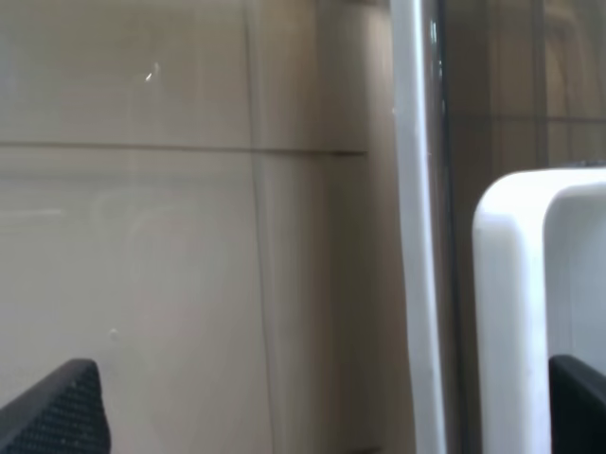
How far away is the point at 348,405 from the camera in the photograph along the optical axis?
0.27 metres

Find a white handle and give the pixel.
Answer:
(516, 313)

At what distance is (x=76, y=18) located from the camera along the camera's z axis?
20.9 cm

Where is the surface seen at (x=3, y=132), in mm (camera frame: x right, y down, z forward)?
(-102, -32, 198)

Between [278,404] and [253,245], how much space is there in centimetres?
7.1

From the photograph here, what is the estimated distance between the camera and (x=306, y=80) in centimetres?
25.7

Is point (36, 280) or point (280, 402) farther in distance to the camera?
point (280, 402)

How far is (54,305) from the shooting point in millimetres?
207

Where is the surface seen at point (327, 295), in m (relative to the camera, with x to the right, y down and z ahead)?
(0.010, 0.031, 0.264)

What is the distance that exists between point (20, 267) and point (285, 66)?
13.3 centimetres

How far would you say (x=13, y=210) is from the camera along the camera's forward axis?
20.0cm

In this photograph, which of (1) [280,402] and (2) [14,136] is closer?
(2) [14,136]

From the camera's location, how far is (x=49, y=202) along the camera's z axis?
205 millimetres

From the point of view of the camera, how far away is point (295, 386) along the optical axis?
0.26 meters

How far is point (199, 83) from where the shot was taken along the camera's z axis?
0.23 meters

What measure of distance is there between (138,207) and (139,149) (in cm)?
2.2

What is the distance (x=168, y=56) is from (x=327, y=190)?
8.9 centimetres
